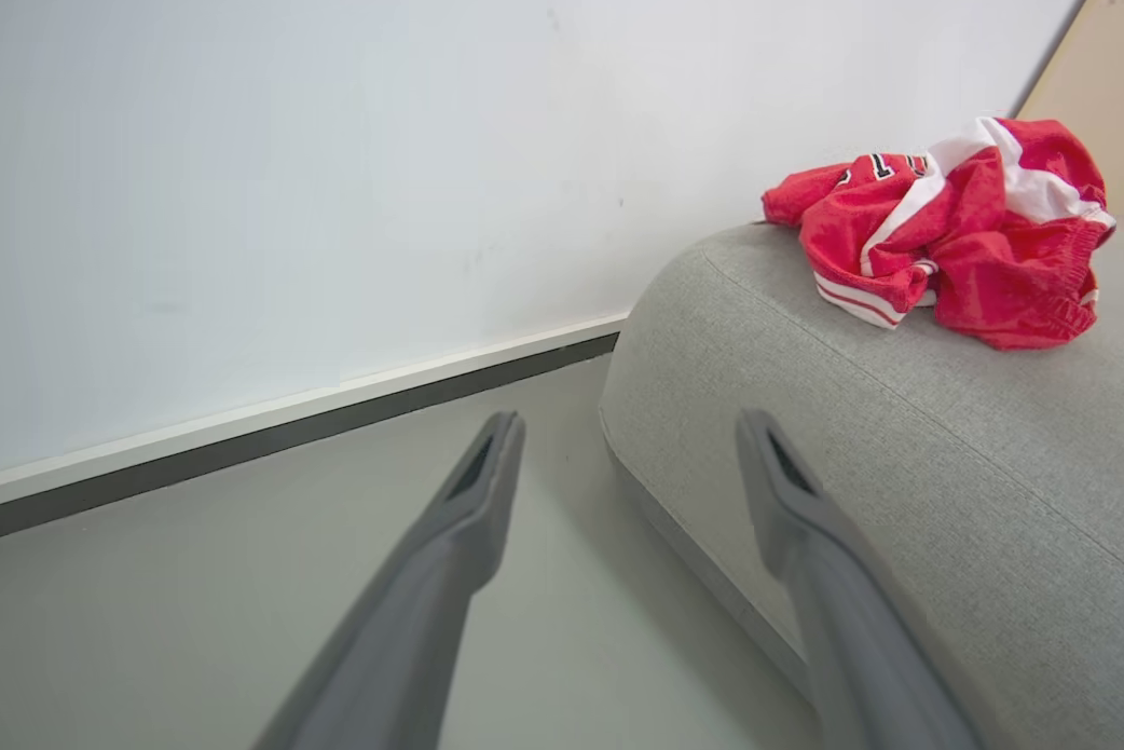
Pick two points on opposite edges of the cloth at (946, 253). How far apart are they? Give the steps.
Real size ≈ 20.7 cm
Edges: (819, 291), (1104, 206)
Size in pixels = √((1104 - 819)² + (291 - 206)²) = 297 px
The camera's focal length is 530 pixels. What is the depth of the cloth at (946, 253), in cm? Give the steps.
Depth = focal length × real size / size in pixels = 530 × 20.7 / 297 = 36.9 cm
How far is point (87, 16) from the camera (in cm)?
29.5
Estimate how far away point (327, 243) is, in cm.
47.8
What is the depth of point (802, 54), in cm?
71.6
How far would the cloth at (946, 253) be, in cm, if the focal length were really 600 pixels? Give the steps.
Depth = focal length × real size / size in pixels = 600 × 20.7 / 297 = 41.8 cm
